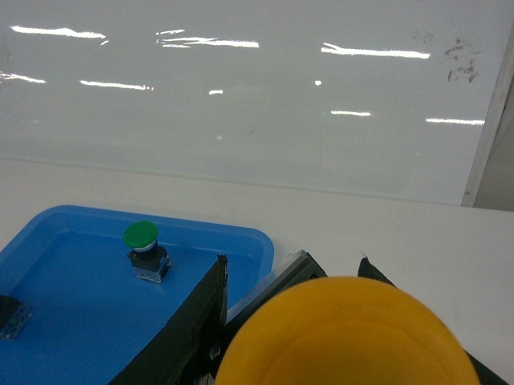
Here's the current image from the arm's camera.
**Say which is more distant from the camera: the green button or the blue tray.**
the blue tray

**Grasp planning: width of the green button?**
about 0.037m

